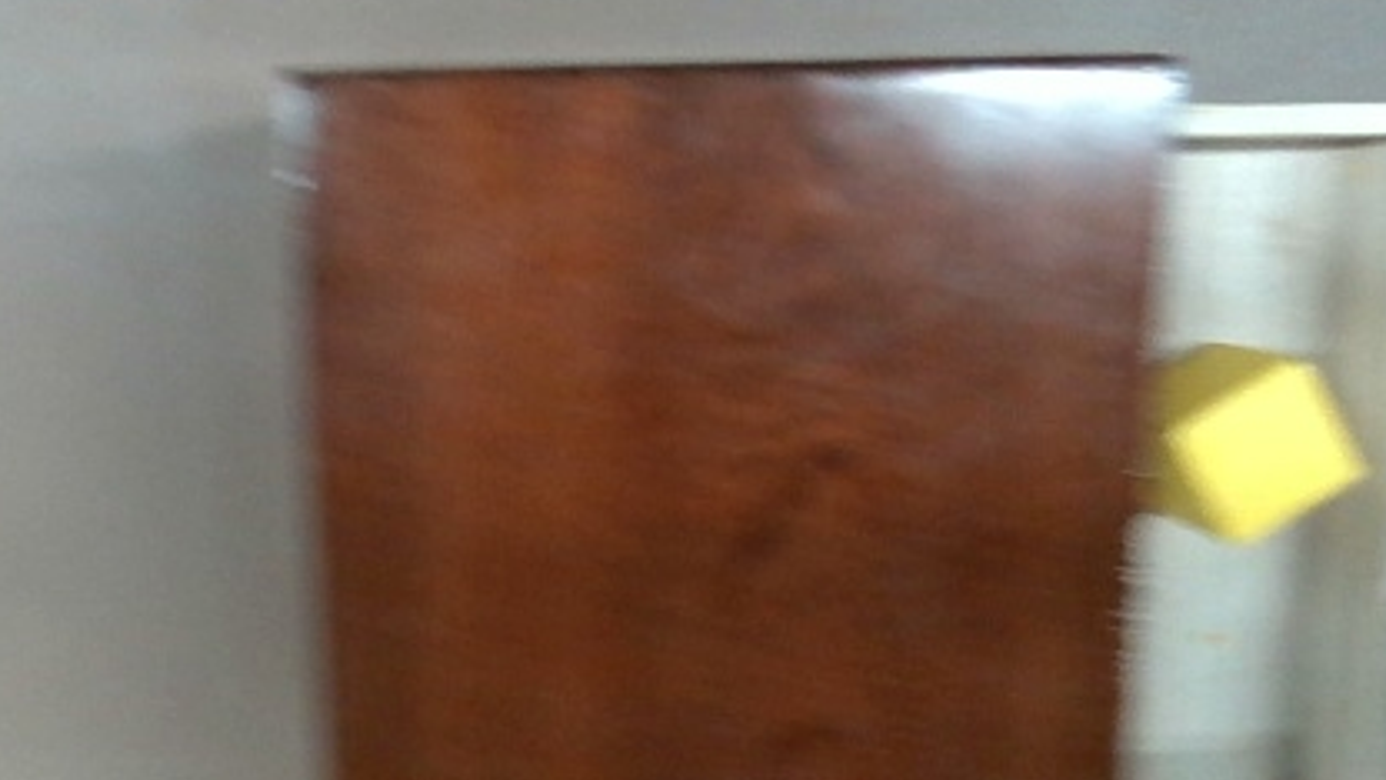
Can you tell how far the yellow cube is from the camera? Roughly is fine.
43 centimeters.

